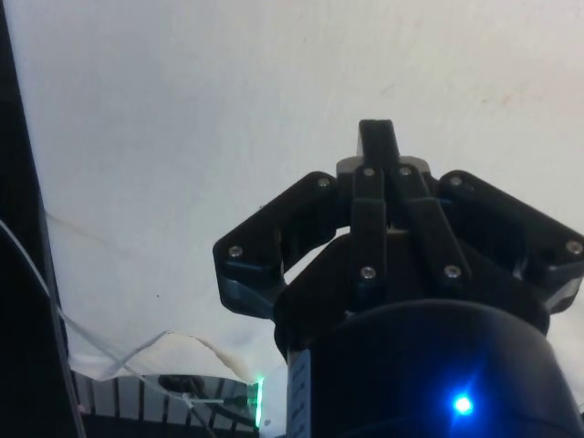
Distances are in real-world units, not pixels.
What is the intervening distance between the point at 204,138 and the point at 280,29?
127mm

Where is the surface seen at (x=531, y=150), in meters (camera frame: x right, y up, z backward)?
(0.213, 0.070, -0.501)

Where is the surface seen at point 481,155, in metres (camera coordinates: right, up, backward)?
(0.171, 0.067, -0.507)

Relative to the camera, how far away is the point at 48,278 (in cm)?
66.2

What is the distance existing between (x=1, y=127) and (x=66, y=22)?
32.5 cm

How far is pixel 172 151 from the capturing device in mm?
521

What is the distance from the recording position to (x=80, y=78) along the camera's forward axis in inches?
18.40

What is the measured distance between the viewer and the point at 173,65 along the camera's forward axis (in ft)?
1.492

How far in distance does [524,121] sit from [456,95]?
0.067 m

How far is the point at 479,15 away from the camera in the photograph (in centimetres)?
41.3

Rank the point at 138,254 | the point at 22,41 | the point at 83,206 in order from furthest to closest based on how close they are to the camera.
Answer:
1. the point at 138,254
2. the point at 83,206
3. the point at 22,41

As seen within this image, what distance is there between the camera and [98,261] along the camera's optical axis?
0.644 metres

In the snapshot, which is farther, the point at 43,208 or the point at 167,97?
the point at 43,208

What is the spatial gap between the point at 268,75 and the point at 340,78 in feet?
0.194

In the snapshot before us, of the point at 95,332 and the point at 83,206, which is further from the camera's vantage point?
the point at 95,332

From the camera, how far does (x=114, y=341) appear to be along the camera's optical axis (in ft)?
2.522

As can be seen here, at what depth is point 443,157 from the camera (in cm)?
51.1

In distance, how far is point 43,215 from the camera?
588 millimetres

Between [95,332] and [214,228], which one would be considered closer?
[214,228]

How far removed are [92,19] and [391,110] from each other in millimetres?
250

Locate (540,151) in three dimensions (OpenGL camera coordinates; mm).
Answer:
(221, 69, -502)

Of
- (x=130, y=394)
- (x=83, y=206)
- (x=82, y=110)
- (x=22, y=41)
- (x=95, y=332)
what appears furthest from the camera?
(x=130, y=394)

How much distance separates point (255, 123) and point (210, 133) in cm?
4.3
